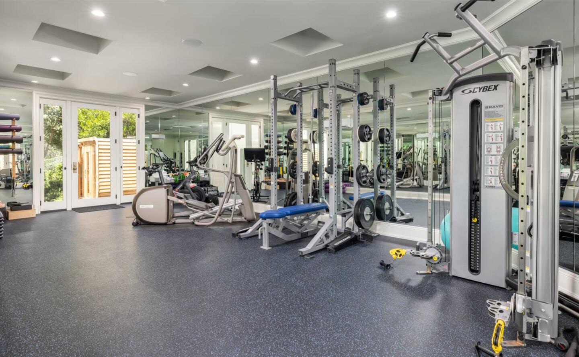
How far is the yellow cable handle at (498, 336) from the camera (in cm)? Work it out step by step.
Endpoints: (500, 318), (496, 354)
Actual size ≈ 18.6 cm
Size in the image = sqrt((500 - 496)^2 + (354 - 318)^2) = 36 px
Focal length ≈ 310 px
Depth = focal length * actual size / size in the image = 310 * 18.6 / 36 = 160.2 cm
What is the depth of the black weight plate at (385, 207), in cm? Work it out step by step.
Endpoints: (384, 194), (384, 221)
Actual size ≈ 38.9 cm
Size in the image = 221 - 194 = 27 px
Depth = focal length * actual size / size in the image = 310 * 38.9 / 27 = 446.6 cm
